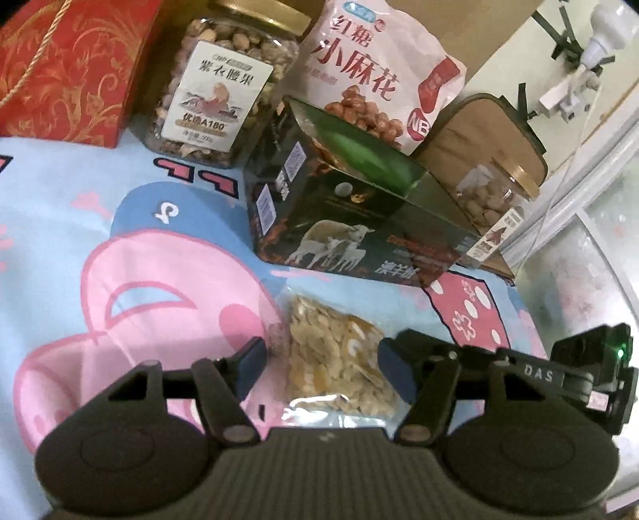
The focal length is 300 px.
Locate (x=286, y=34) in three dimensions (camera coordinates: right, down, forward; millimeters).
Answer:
(-32, -188, 174)

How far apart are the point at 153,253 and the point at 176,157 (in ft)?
0.353

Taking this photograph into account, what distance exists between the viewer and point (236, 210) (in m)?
0.216

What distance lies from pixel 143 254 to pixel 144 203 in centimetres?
4.5

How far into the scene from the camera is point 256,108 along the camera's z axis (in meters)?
0.203

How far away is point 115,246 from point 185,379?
0.346ft

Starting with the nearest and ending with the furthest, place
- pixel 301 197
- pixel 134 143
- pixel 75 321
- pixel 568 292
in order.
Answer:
1. pixel 75 321
2. pixel 301 197
3. pixel 134 143
4. pixel 568 292

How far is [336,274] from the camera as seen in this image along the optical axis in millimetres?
234

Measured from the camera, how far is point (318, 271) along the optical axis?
0.732 ft

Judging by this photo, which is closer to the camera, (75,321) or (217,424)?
(217,424)

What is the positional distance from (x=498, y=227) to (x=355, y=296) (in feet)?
0.855

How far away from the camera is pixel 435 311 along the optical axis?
28.7cm

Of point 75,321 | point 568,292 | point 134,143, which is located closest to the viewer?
point 75,321

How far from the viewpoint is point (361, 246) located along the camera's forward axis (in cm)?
21.5

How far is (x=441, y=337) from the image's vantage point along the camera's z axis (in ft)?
0.874

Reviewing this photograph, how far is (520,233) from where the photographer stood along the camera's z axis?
61.5cm

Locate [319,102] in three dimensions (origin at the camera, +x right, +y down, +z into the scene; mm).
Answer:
(-7, -165, 251)

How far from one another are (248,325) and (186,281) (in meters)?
0.044

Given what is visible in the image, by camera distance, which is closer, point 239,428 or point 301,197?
point 239,428

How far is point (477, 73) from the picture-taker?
318 mm

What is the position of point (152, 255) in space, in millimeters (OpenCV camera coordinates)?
(-101, -11, 150)

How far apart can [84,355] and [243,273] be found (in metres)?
0.109

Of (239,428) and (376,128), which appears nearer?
(239,428)
